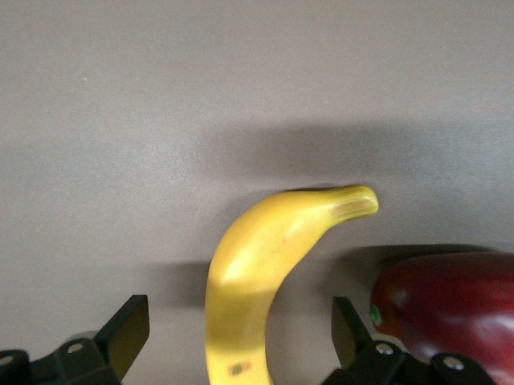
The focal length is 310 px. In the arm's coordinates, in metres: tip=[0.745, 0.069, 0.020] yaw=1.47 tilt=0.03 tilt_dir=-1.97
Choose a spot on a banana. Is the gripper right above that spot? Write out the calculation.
Banana: pixel (258, 273)
Where the gripper would land: (240, 313)
Gap right in the picture: about 0.011 m
Gap up in the picture: about 0.025 m
Picture right, in the arm's axes = (cos(yaw), sin(yaw)) = (cos(1.47), sin(1.47)) = (0.101, 0.995)
Picture up, in the arm's axes = (-sin(yaw), cos(yaw)) = (-0.995, 0.101)
Move = gap right * picture right + gap up * picture up = 0.011 * (0.101, 0.995) + 0.025 * (-0.995, 0.101) = (-0.024, 0.013) m
Target = tip + move = (0.745, 0.069) + (-0.024, 0.013) = (0.721, 0.082) m
Length of the move = sqrt((-0.024)^2 + 0.013^2) = 0.027 m
Lined up (within 0.02 m)? 0.027 >= 0.02, so no
